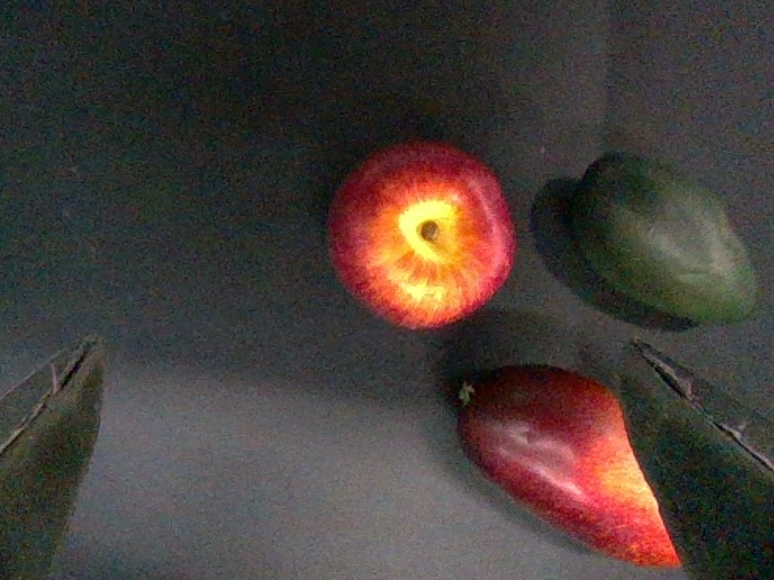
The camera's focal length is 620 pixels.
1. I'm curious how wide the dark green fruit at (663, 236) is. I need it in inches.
2.4 inches.
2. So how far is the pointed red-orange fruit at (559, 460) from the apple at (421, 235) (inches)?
4.1 inches.
